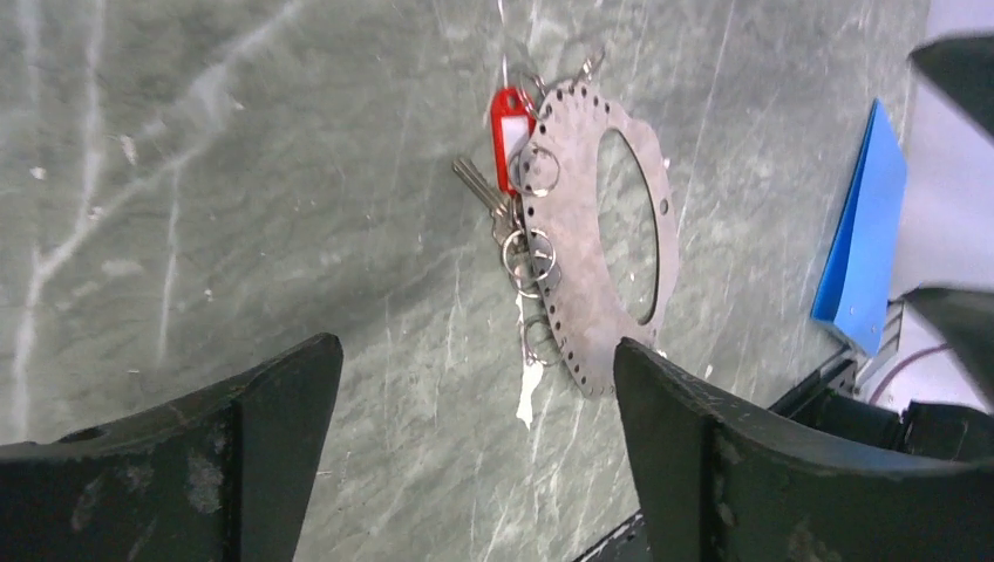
Checking the red-tagged key against the metal plate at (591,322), the one nearer my gripper is the red-tagged key.
